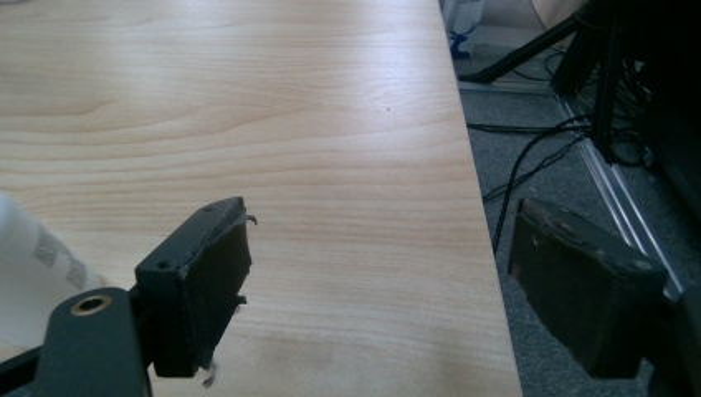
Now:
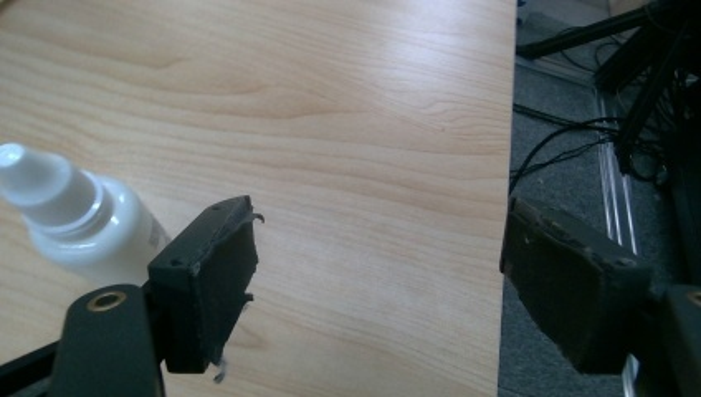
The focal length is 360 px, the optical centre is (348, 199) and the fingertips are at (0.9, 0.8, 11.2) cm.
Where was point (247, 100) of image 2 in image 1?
[177, 123]
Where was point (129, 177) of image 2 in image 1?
[46, 219]
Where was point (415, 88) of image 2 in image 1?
[353, 80]
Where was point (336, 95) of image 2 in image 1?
[271, 101]
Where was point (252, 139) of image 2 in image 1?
[184, 157]
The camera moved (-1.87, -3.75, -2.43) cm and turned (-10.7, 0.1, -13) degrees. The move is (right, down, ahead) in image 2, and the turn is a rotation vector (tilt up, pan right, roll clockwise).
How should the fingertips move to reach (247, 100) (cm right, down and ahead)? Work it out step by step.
Same point in image 1: (177, 123)
Lens distortion: small
Without the rotation = (177, 123) rotated by (10.7, -0.1, 13) degrees = (195, 9)
Shift in y = 9 − 100 = -91 px
Pixels from centre = 9 − 199 = -190 px
Depth = (focal length × move down − pixels from centre × move ahead) ÷ shift = (360 × (-3.75) − (-190) × (-2.43)) ÷ (-91) = (-1350 − 461.7) ÷ (-91) = -1811.7 ÷ (-91) = 19.9 cm
Right of the camera = (x − centre x) × depth ÷ focal length = (247 − 348) × 19.9 ÷ 360 = -5.6 cm
Down from the camera = (y − centre y) × depth ÷ focal length = (100 − 199) × 19.9 ÷ 360 = -5.5 cm
Offset = (right, down, depth) − fingertips = (-5.6, -5.5, 19.9) − (0.9, 0.8, 11.2) = (-6.5, -6.3, 8.7) cm
Would closing now pinch that exact spot? no
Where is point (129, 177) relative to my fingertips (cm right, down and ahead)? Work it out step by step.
Same point in image 1: (46, 219)
Lens distortion: small
Without the rotation = (46, 219) rotated by (10.7, -0.1, 13) degrees = (48, 81)
Shift in y = 81 − 177 = -96 px
Pixels from centre = 81 − 199 = -118 px
Depth = (focal length × move down − pixels from centre × move ahead) ÷ shift = (360 × (-3.75) − (-118) × (-2.43)) ÷ (-96) = (-1350 − 286.74) ÷ (-96) = -1636.74 ÷ (-96) = 17.0 cm
Right of the camera = (x − centre x) × depth ÷ focal length = (129 − 348) × 17.0 ÷ 360 = -10.3 cm
Down from the camera = (y − centre y) × depth ÷ focal length = (177 − 199) × 17.0 ÷ 360 = -1.0 cm
Offset = (right, down, depth) − fingertips = (-10.3, -1.0, 17.0) − (0.9, 0.8, 11.2) = (-11.2, -1.8, 5.8) cm
Would closing now pinch that exact spot? no
